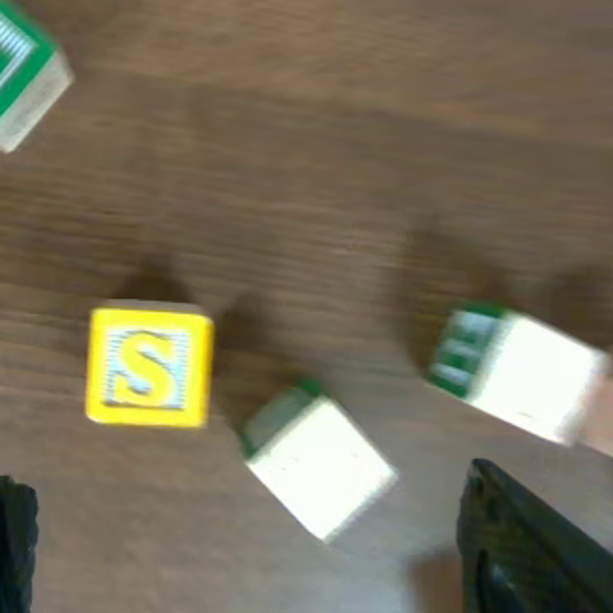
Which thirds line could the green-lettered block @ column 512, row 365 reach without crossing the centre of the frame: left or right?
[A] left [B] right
[B]

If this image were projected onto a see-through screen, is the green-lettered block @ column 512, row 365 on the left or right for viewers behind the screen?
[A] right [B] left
[B]

